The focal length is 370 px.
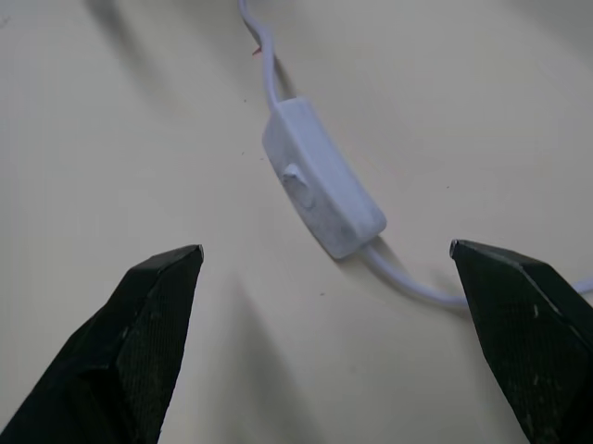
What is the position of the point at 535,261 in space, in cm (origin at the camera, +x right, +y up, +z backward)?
(5.1, -0.8, -7.6)

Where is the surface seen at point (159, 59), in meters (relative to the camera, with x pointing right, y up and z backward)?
(-0.070, 0.086, -0.193)

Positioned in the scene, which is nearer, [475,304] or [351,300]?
[475,304]

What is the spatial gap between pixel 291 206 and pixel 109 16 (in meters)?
0.17

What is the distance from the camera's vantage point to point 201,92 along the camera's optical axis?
0.592 ft

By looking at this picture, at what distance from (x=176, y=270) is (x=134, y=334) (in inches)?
0.89

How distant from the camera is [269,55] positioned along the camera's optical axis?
0.18 metres

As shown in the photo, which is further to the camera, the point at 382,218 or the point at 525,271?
the point at 382,218

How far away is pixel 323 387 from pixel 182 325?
0.06 metres

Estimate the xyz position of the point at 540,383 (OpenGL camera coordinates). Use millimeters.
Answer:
(45, -29, -66)

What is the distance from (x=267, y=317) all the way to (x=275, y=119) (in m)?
0.07

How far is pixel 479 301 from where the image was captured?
0.09 metres

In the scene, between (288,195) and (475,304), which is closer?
(475,304)

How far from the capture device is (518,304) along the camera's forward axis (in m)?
0.07

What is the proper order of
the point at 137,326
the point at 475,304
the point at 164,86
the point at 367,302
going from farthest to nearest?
the point at 164,86, the point at 367,302, the point at 475,304, the point at 137,326

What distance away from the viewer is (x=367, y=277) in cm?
13.5

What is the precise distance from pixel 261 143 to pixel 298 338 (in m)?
0.09

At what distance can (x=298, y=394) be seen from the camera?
118mm

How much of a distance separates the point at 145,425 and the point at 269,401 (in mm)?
59

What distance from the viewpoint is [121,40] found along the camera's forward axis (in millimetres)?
200

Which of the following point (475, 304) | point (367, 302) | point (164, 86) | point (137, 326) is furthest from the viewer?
point (164, 86)

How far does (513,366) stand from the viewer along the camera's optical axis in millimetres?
73

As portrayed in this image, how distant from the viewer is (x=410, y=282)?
5.05 inches
